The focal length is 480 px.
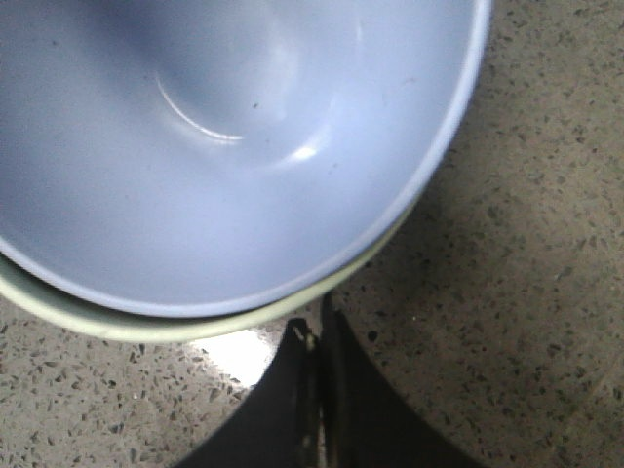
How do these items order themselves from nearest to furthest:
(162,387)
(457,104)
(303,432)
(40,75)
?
1. (303,432)
2. (457,104)
3. (40,75)
4. (162,387)

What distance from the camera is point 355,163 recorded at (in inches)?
4.75

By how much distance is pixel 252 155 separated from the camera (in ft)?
0.485

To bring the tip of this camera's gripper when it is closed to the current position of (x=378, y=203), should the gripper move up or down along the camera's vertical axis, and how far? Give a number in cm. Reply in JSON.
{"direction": "up", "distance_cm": 3.6}

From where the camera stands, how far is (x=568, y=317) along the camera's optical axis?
0.152 metres

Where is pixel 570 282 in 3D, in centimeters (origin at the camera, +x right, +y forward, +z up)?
(8.3, 15.4, -1.9)

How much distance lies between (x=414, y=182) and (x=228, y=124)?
0.252ft

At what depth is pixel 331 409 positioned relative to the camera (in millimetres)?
86

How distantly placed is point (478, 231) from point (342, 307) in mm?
51

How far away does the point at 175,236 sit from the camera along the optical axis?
12.8 centimetres

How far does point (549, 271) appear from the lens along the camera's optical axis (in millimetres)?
155

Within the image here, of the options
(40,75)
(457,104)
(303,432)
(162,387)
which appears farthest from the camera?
(162,387)

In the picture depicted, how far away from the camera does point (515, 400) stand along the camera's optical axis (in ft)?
0.485

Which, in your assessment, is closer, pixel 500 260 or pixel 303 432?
pixel 303 432

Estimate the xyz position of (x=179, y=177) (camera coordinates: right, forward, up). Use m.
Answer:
(-0.038, 0.142, 0.013)

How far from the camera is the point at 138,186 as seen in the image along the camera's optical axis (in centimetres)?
13.7

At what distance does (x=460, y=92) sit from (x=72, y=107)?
0.107 metres

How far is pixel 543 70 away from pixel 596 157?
0.035 metres

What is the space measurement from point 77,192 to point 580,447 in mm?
163

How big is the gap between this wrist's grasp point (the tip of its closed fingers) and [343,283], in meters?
0.044

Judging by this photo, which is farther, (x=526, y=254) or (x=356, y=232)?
(x=526, y=254)

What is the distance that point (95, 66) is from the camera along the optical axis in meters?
0.142

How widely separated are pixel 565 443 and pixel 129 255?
137 mm

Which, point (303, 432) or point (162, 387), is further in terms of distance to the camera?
point (162, 387)

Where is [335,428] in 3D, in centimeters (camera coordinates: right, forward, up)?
(0.4, 7.3, -3.1)

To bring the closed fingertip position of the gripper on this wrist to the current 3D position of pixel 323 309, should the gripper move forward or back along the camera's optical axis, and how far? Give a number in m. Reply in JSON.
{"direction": "forward", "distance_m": 0.038}

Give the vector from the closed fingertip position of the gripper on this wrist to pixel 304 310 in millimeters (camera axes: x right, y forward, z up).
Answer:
(-4, 40, 3)
